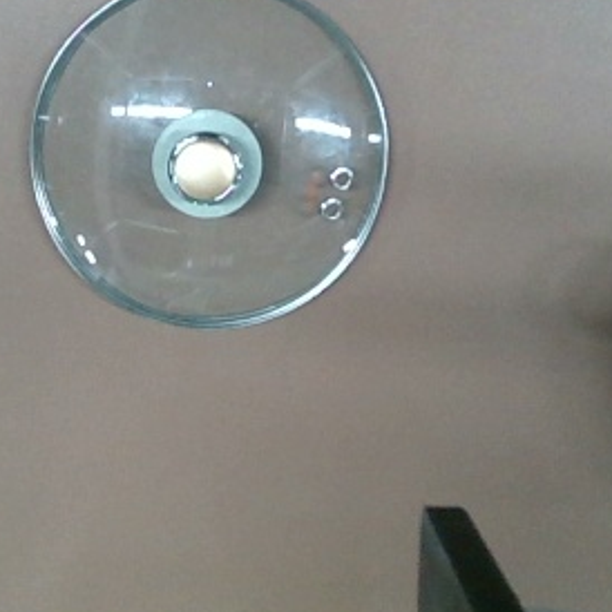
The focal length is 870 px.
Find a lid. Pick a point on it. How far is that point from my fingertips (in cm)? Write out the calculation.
Where the fingertips would meet: at (167, 553), depth ≈ 16.4 cm
Lid: at (211, 126), depth ≈ 54.7 cm
Forward = object depth − fingertip depth = 54.7 − 16.4 = 38.3 cm
Right of the fingertips ≈ 0.4 cm
Down from the fingertips ≈ -12.5 cm
Total distance = √(forward² + right² + down²) = √(38.3² + 0.4² + (-12.5)²) = 40.3 cm
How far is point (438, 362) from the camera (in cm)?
61.7
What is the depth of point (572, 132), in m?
0.579
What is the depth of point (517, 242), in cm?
59.6
